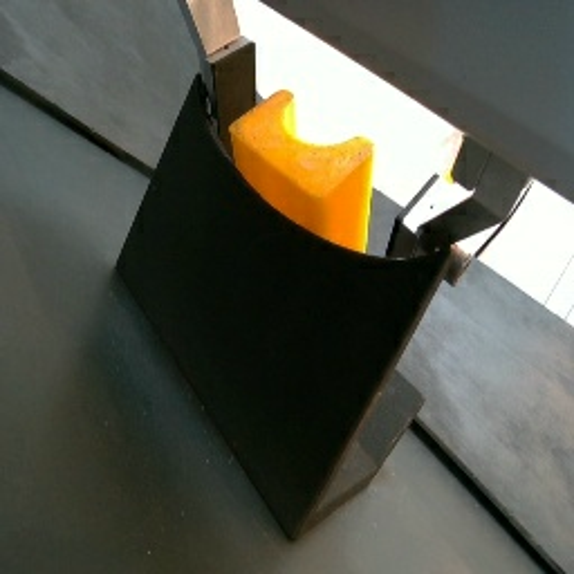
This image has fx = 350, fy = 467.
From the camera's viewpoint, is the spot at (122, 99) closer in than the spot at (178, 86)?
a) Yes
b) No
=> a) Yes
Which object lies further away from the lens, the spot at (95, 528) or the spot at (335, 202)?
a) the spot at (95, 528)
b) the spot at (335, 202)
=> b) the spot at (335, 202)
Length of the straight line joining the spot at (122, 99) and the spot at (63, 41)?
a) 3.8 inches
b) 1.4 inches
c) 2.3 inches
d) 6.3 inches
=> c) 2.3 inches
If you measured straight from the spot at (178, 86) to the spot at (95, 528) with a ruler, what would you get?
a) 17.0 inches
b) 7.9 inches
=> a) 17.0 inches
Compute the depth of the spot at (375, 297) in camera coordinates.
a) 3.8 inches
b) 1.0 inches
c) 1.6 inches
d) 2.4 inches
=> a) 3.8 inches
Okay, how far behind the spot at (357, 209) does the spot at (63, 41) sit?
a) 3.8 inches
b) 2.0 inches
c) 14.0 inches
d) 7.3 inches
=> d) 7.3 inches
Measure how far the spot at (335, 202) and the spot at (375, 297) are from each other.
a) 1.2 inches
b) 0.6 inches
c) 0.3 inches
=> a) 1.2 inches
